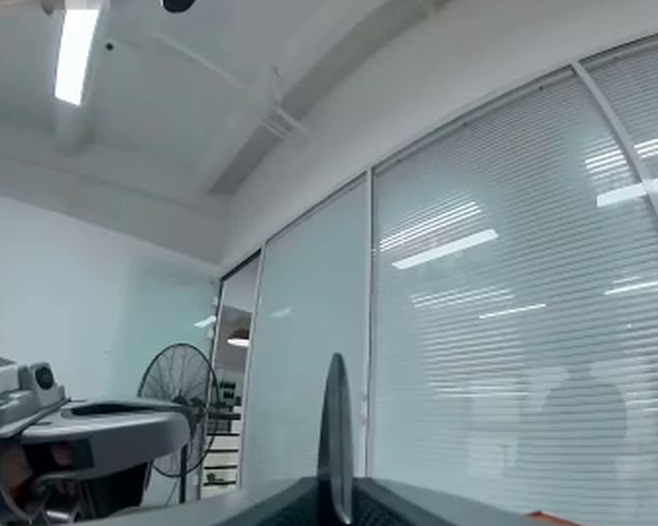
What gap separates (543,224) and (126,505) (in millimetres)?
1156

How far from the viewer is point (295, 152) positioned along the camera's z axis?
249.5 cm

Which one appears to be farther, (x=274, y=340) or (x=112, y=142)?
(x=112, y=142)

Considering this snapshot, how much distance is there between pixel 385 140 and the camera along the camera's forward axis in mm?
1625

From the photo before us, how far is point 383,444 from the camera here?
994 mm

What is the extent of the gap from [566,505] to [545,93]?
4.757ft

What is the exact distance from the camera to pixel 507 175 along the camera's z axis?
103.7 cm

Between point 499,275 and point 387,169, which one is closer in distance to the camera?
point 499,275

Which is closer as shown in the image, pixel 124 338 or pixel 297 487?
pixel 297 487

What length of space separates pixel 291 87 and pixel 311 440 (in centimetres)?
245.0

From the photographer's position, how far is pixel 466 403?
2.749 ft

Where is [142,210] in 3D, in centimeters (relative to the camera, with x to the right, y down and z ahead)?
(-186.4, -59.5, 278.6)

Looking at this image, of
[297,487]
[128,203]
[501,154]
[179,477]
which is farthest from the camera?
[128,203]

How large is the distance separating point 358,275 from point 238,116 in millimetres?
1970

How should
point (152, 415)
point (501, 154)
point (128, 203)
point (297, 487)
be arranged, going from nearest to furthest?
point (297, 487) → point (152, 415) → point (501, 154) → point (128, 203)

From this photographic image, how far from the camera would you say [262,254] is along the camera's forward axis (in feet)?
7.503

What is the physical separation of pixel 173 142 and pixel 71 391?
2515 mm

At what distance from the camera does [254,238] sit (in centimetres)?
250.0

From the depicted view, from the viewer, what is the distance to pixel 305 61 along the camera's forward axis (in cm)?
208.2

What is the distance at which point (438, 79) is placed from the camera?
1490mm

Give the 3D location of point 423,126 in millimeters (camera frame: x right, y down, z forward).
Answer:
(454, -687, 1431)

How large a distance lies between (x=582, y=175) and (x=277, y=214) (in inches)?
75.56

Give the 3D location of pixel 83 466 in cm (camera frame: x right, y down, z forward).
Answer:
(-14.6, 10.8, 11.5)
